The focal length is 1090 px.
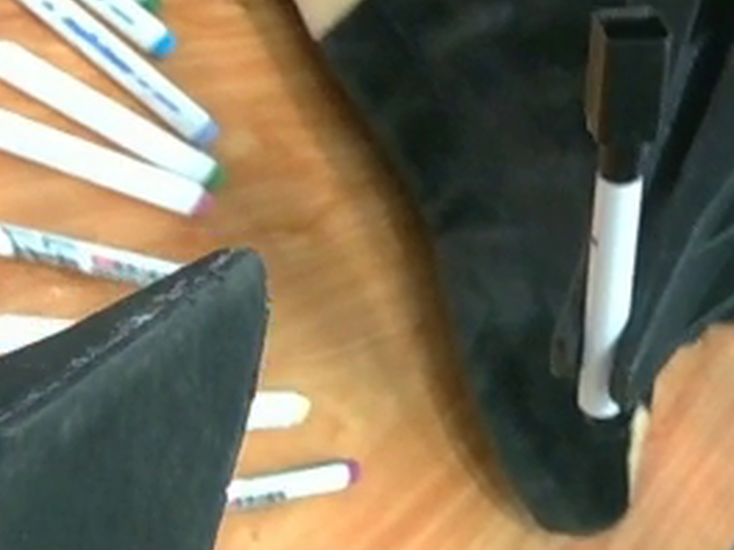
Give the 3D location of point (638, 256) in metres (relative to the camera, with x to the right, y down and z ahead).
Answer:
(0.060, -0.004, 0.238)

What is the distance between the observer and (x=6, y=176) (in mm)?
391

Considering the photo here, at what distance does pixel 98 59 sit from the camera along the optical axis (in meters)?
0.442

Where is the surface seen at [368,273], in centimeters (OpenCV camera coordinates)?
(0.2, -0.1, 49.1)

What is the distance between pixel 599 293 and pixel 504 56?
0.262 m

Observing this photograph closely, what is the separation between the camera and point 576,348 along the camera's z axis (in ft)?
0.789

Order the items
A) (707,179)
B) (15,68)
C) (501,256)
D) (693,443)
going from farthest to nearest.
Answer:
(693,443), (501,256), (15,68), (707,179)

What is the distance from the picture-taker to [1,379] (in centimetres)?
10.6

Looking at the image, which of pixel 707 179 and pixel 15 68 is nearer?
pixel 707 179

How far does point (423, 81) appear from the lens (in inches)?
19.45

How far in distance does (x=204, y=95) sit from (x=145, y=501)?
0.376 meters

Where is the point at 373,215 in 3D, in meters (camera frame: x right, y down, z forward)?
(0.004, -0.028, 0.515)

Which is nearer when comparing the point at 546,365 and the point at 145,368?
the point at 145,368

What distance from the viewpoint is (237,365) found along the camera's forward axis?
0.147 m

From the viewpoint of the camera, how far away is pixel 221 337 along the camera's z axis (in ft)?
0.458

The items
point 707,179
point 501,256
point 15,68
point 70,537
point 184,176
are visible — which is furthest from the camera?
point 501,256

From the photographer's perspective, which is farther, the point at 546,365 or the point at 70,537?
the point at 546,365

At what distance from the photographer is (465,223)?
19.09 inches

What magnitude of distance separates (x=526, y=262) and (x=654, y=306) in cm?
22.5

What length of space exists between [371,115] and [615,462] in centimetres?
19.4

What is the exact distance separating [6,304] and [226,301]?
24.3cm

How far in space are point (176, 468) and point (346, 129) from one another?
0.420m

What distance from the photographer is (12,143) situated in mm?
391
